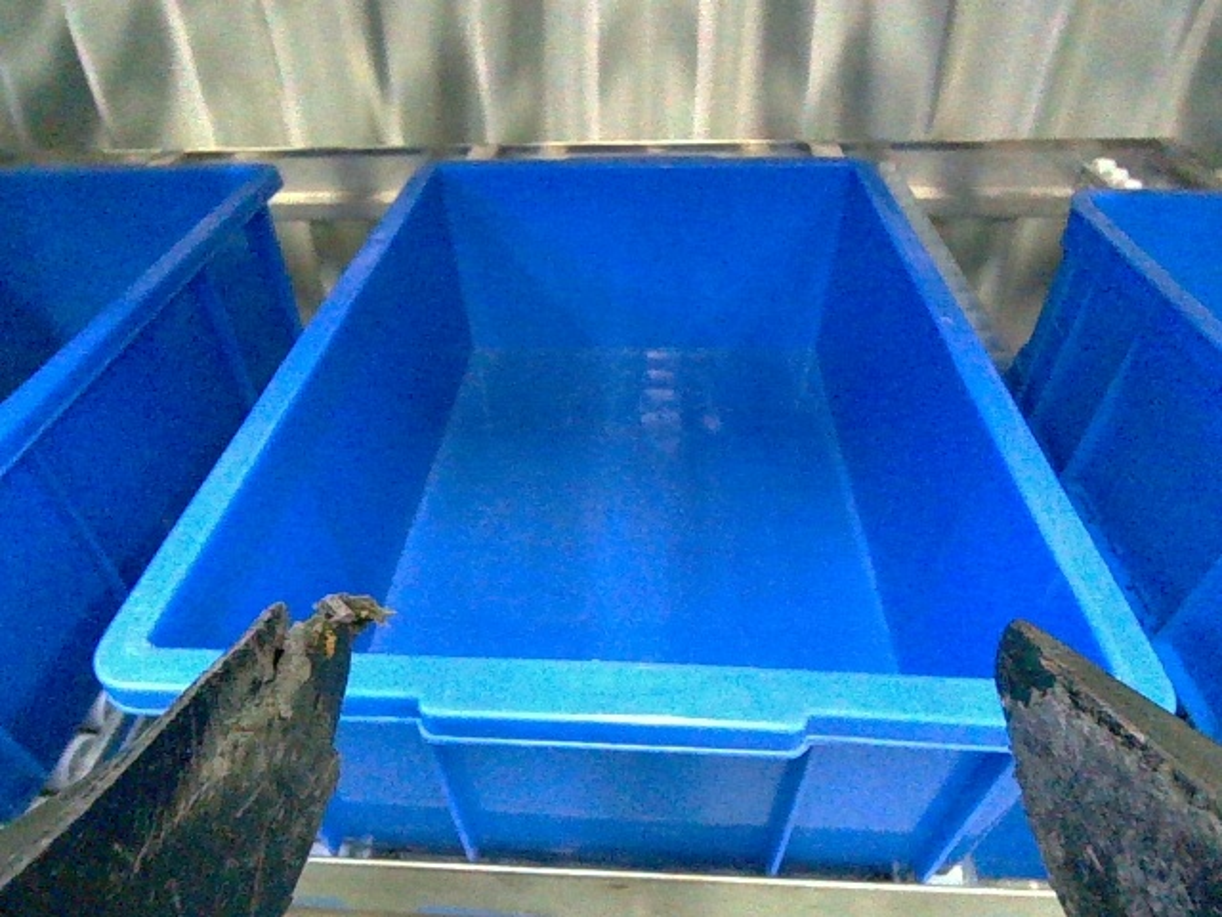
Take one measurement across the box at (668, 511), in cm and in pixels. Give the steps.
True size ≈ 35.0 cm
Endpoints: (200, 493), (1083, 527)
Size in pixels = sqrt((1083 - 200)^2 + (527 - 493)^2) = 884 px
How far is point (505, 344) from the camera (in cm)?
71.8
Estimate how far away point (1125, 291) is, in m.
0.483
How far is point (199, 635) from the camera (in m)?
0.283
